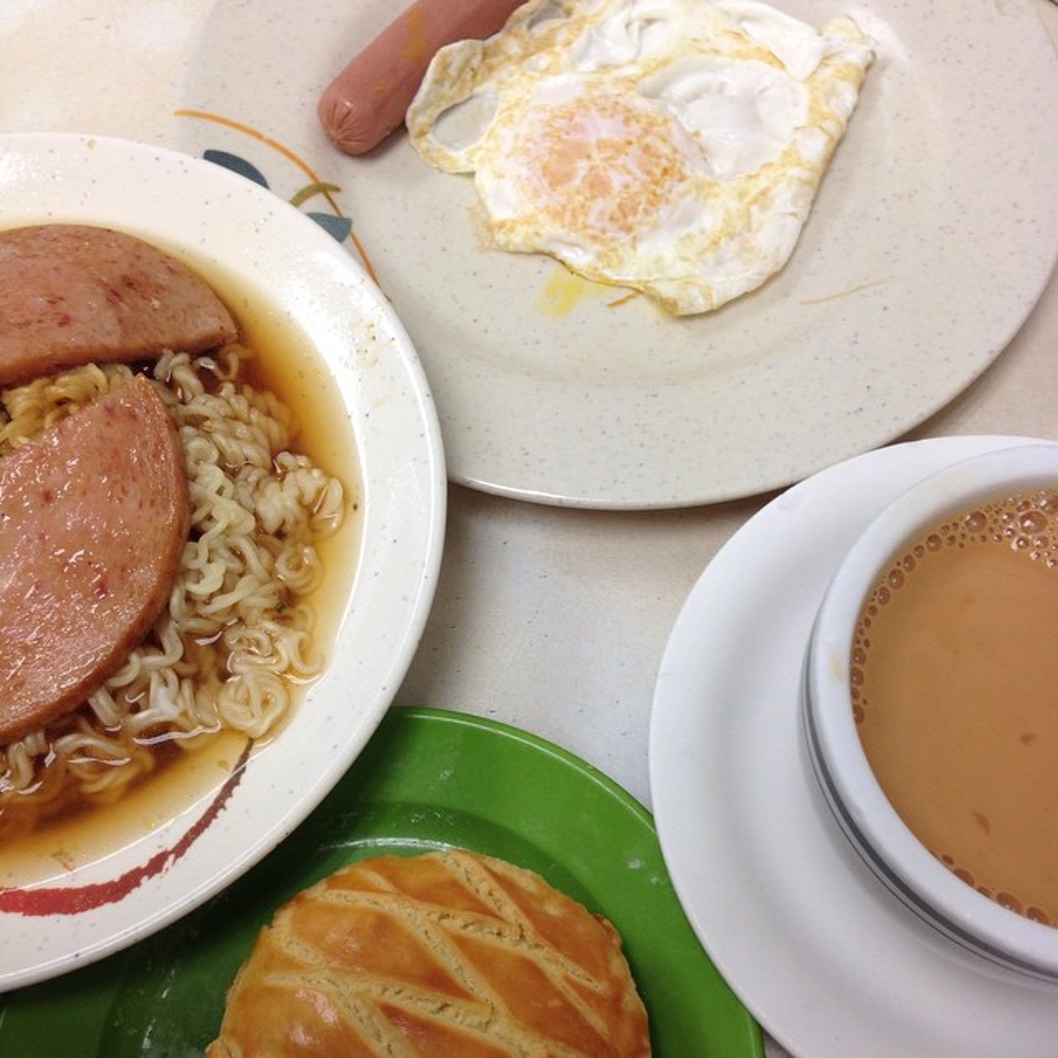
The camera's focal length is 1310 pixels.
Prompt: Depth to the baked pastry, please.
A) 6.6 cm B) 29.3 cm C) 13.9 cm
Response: B) 29.3 cm

